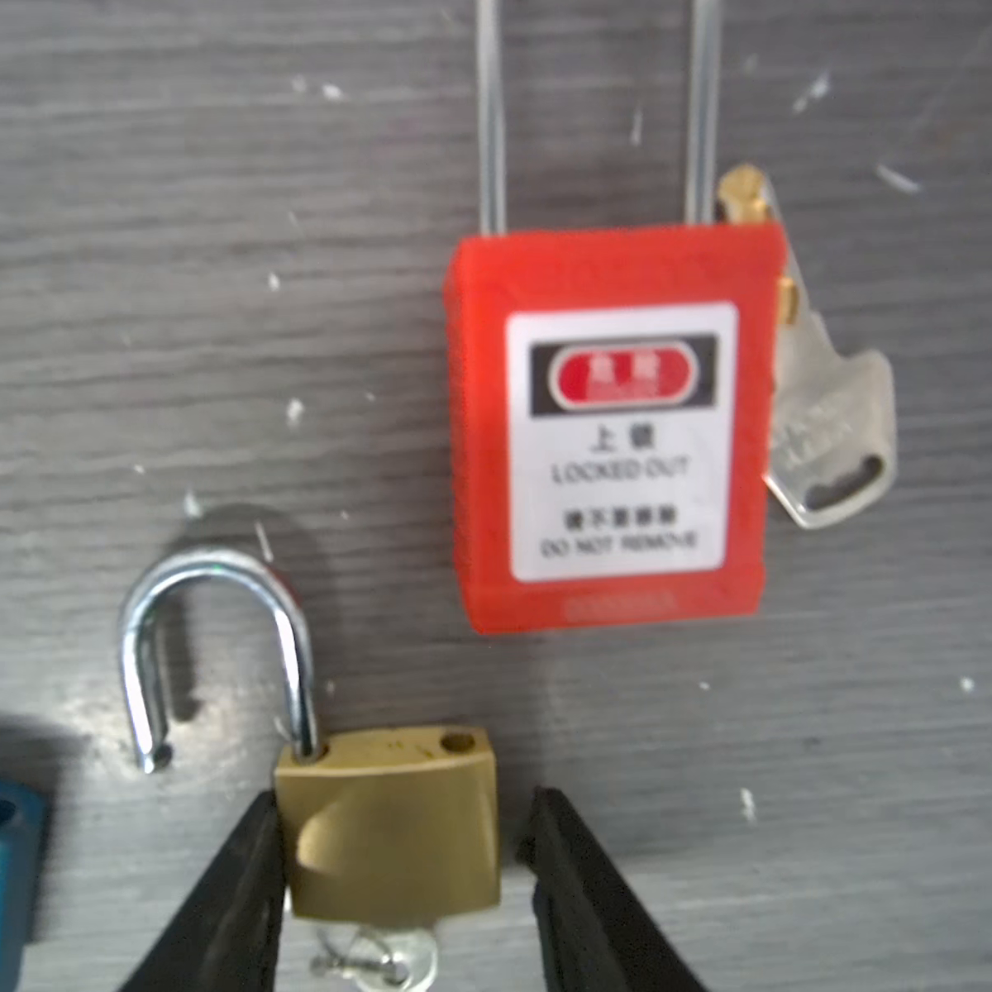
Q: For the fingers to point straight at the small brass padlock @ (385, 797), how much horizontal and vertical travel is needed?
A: 0.3 cm left and 1.1 cm up
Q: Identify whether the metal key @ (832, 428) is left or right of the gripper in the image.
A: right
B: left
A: A
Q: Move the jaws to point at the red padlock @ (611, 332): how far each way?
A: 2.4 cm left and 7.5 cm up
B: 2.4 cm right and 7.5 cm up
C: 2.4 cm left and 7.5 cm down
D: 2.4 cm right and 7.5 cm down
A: B
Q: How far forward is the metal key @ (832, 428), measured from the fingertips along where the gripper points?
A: 2.0 cm
